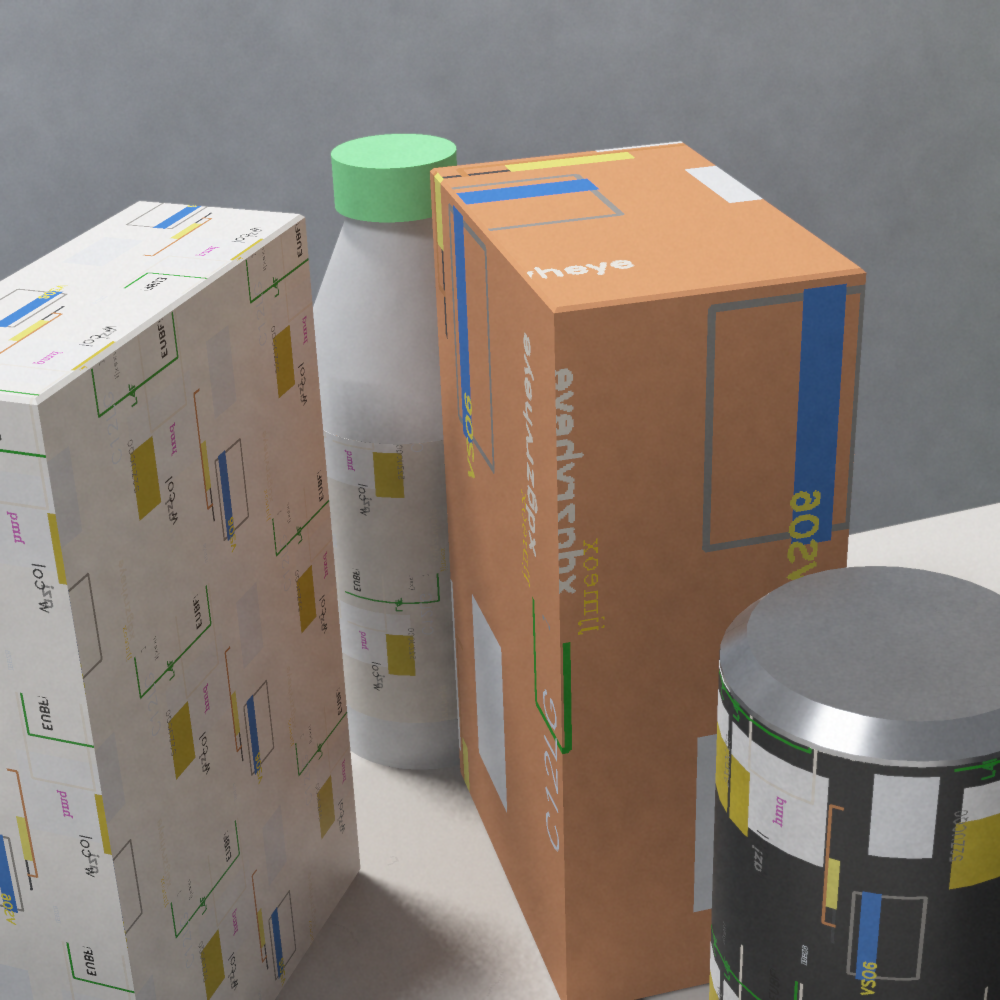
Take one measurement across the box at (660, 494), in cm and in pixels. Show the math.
Physical span ≈ 18.9 cm
Endpoints: (643, 146), (686, 987)
Span in pixels = √((686 − 643)² + (987 − 146)²) = 842 px
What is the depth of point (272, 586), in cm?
36.1
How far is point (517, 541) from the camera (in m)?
0.361
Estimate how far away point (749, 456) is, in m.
0.332
